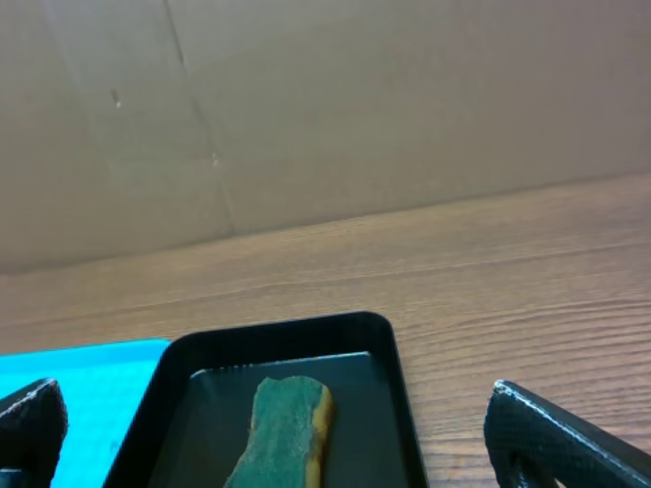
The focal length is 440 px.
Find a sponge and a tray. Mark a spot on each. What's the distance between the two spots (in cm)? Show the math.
Sponge: pixel (293, 401), depth ≈ 29.8 cm
Tray: pixel (185, 442), depth ≈ 32.3 cm
Offset in the image plane ≈ 8.8 cm
Depth offset = 32.3 - 29.8 = 2.5 cm
Distance = √(offset in the image plane² + depth offset²) = √(8.8² + 2.5²) = 9.1 cm
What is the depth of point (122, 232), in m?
0.676
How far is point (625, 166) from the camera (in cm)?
55.9
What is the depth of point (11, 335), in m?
0.540
